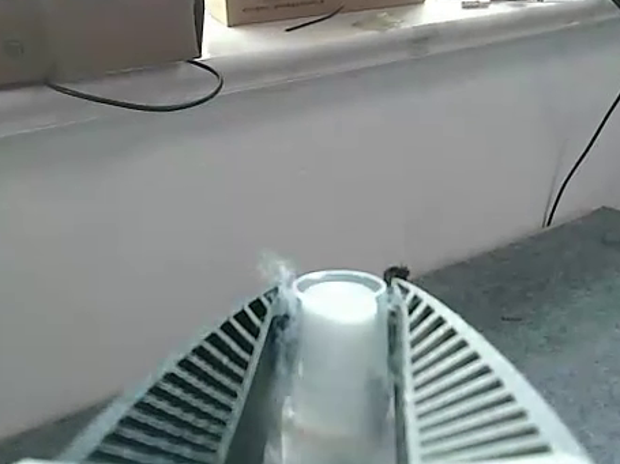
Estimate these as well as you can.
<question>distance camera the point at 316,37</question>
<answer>Somewhere near 448 mm.</answer>
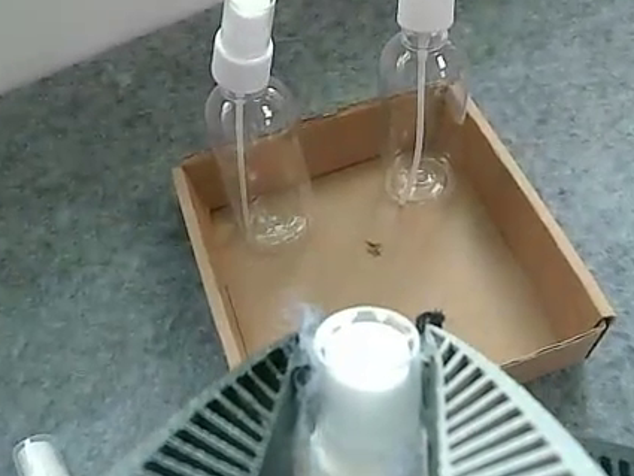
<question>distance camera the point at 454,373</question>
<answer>Somewhere near 109 mm.</answer>
